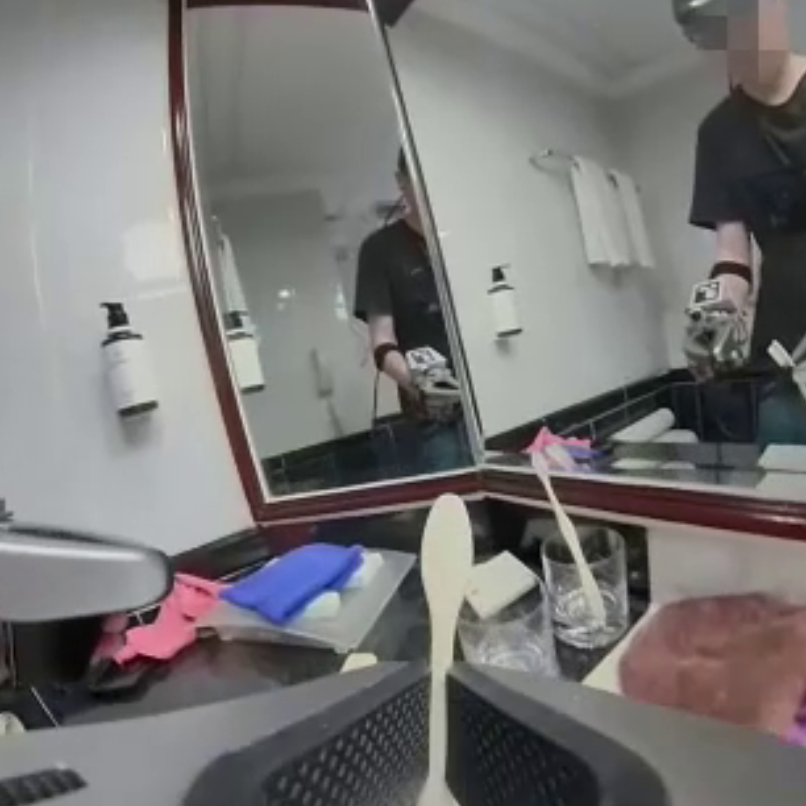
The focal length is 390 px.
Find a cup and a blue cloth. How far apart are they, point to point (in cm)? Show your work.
Cup: at (578, 625), depth ≈ 34.7 cm
Blue cloth: at (314, 570), depth ≈ 47.2 cm
Gap in the image plane ≈ 28.8 cm
Depth gap = 47.2 − 34.7 = 12.5 cm
Total distance = √(gap in the image plane² + depth gap²) = √(28.8² + 12.5²) = 31.4 cm
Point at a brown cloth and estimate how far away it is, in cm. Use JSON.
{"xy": [736, 659], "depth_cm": 22.8}
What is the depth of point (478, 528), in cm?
55.0
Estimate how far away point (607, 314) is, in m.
1.240
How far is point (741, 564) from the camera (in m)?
0.281
